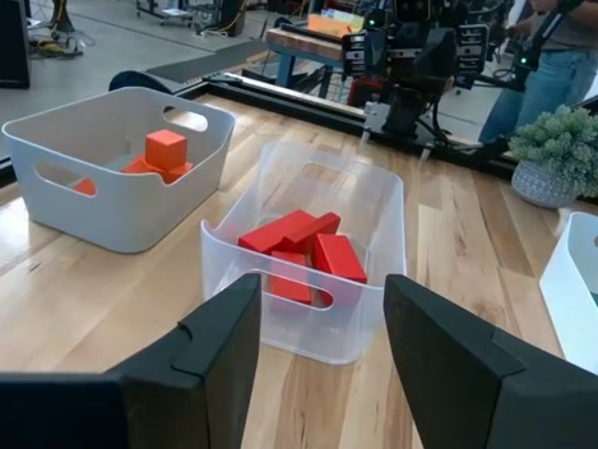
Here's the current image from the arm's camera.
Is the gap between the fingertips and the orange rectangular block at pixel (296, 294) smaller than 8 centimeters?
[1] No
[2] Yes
[1]

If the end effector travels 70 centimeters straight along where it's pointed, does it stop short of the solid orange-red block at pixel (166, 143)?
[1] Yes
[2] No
[2]

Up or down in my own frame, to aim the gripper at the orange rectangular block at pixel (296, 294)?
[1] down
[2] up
[1]

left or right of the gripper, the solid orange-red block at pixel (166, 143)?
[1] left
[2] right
[1]

